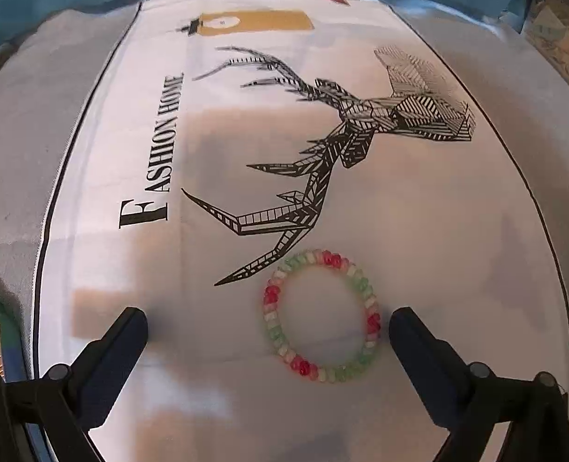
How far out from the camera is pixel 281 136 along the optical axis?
0.503 feet

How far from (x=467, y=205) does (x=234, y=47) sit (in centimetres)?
20.5

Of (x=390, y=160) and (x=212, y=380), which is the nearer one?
(x=212, y=380)

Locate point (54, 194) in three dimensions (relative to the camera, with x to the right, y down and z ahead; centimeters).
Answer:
(-13.9, -2.2, 13.2)

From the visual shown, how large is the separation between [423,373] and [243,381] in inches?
2.63

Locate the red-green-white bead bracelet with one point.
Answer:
[321, 316]

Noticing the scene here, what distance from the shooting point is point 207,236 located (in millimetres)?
126

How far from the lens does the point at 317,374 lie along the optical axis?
0.103m

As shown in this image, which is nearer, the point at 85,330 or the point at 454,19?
the point at 85,330

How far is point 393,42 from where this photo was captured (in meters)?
0.220

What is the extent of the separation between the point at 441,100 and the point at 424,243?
13.2 centimetres

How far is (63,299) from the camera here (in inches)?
4.21

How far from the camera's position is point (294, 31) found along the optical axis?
0.700 feet

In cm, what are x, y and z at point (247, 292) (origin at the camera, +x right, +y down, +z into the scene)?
(-1.5, 2.6, 11.6)

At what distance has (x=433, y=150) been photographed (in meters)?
0.158

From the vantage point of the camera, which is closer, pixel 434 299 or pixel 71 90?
pixel 434 299

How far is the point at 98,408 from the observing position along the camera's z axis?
5.8 centimetres

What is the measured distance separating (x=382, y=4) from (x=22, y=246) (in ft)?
1.472
